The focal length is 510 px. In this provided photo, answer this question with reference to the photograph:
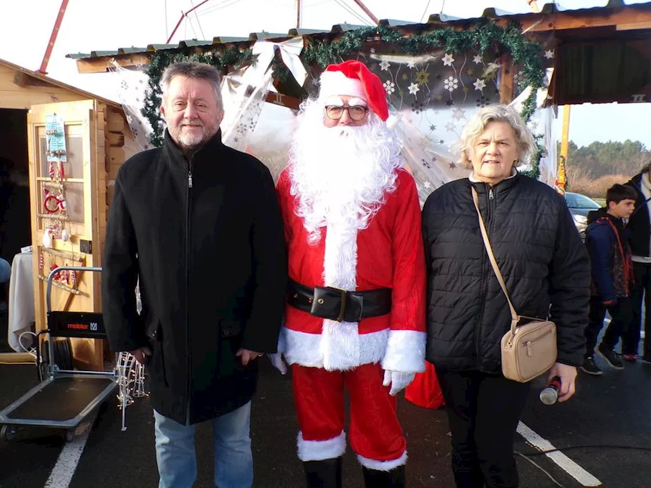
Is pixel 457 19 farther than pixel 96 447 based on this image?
Yes

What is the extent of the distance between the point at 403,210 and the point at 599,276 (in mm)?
3224

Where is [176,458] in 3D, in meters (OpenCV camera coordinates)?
(-0.69, 1.00, 2.37)

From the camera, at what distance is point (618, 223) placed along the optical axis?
15.9ft

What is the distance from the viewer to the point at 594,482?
314 cm

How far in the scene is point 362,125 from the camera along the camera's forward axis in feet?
7.92

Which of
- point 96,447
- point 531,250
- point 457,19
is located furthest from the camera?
point 457,19

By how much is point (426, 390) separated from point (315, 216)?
2.40m

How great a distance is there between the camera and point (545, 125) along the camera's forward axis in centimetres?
467

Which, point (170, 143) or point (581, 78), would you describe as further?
point (581, 78)

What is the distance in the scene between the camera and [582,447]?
11.8 ft

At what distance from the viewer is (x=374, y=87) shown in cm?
243

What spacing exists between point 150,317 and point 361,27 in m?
3.41

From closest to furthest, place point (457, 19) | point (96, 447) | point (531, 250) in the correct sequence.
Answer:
point (531, 250)
point (96, 447)
point (457, 19)

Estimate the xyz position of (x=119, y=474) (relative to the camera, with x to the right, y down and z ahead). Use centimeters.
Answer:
(-128, 143, 317)

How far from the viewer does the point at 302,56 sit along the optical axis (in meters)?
4.85

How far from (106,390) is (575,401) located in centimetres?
387

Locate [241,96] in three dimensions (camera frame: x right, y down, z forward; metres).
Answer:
(-0.80, -1.41, 5.01)

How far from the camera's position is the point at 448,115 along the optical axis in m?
4.93

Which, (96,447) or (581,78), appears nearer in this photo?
(96,447)

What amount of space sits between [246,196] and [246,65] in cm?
323

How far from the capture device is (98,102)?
444 centimetres

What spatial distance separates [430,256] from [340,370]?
2.17 feet
